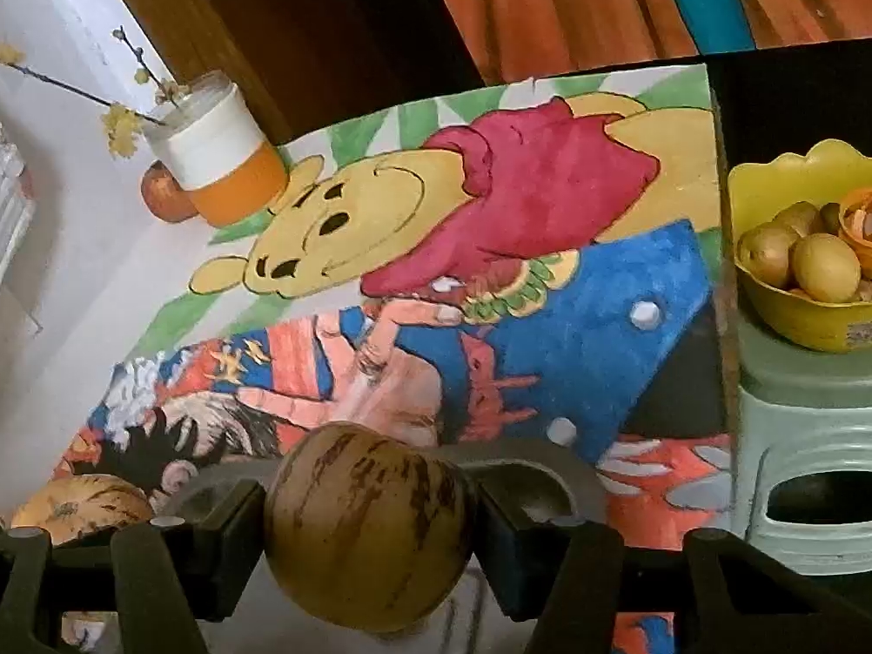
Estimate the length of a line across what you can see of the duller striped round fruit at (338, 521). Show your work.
Real size ≈ 4.1 cm
Endpoints: (269, 492), (461, 573)
Apparent size = √((461 - 269)² + (573 - 492)²) = 208 px
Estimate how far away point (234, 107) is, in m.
0.456
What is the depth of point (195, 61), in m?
0.511
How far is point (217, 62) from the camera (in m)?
0.508
